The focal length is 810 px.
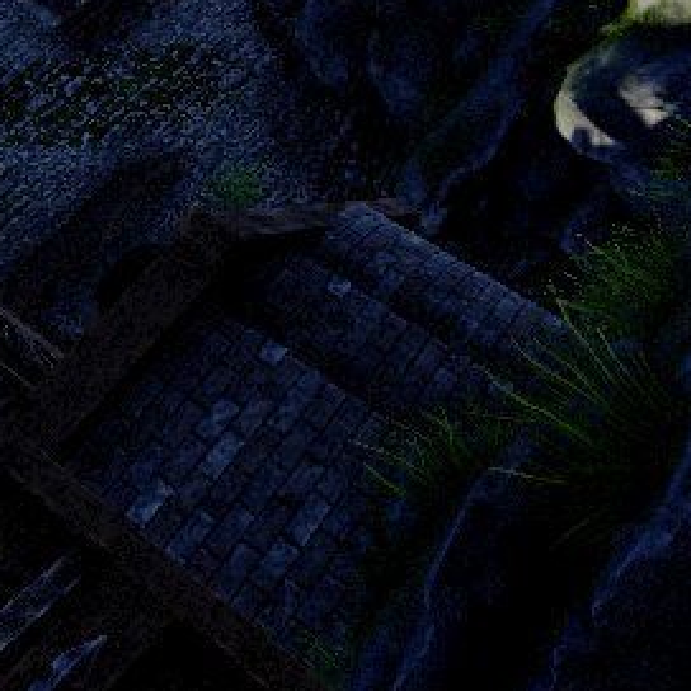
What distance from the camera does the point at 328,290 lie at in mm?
6726

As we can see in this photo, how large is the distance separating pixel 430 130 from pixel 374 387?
10103 mm

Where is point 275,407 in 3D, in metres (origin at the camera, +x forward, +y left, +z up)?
(5.94, 0.54, -0.44)

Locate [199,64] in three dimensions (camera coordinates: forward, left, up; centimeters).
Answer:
(2074, 392, 743)

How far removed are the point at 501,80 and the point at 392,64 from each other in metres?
3.61

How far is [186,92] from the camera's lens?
20304 mm

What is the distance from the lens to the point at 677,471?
12.3 ft

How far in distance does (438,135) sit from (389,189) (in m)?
3.60

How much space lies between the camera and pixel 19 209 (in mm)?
18339

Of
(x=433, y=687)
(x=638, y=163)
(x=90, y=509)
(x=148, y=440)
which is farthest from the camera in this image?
(x=638, y=163)

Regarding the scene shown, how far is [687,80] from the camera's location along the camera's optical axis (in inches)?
428

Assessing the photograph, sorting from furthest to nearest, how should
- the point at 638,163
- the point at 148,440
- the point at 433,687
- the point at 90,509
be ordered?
1. the point at 638,163
2. the point at 148,440
3. the point at 433,687
4. the point at 90,509

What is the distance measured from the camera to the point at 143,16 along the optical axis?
69.5ft

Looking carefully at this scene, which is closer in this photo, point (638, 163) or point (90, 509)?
point (90, 509)

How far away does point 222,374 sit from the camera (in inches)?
237

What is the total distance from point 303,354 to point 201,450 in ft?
3.94

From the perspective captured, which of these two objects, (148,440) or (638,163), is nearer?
(148,440)

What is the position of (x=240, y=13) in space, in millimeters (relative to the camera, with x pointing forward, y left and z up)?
(21659, 2964, 9132)

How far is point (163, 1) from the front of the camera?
70.8 ft

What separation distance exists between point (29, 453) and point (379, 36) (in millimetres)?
16404

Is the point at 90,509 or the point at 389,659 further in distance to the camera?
the point at 389,659

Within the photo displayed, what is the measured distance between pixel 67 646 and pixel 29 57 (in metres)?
21.6

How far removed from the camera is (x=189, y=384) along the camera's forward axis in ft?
19.5
